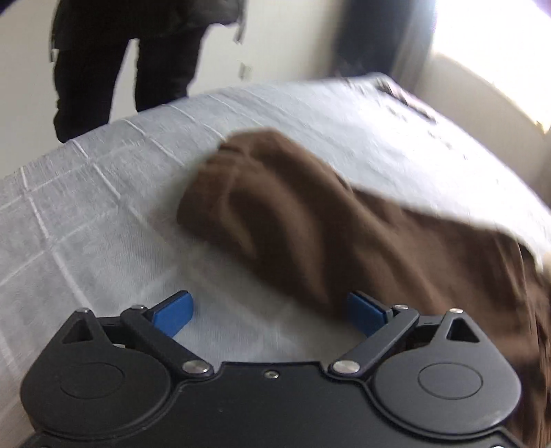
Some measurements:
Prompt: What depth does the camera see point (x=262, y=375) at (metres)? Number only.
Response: 0.058

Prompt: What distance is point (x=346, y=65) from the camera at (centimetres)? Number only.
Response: 172.9

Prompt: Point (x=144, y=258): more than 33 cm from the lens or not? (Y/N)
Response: N.

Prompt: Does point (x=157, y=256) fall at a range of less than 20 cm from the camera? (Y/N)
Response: Y.

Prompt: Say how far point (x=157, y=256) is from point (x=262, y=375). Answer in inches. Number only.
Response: 4.9

